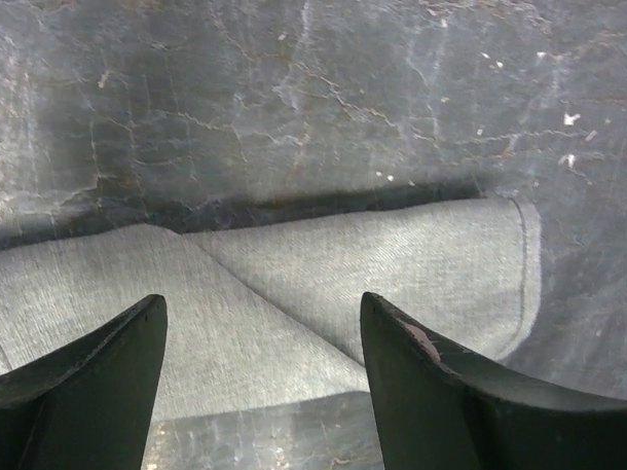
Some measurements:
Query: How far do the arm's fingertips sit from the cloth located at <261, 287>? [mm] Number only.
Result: 40
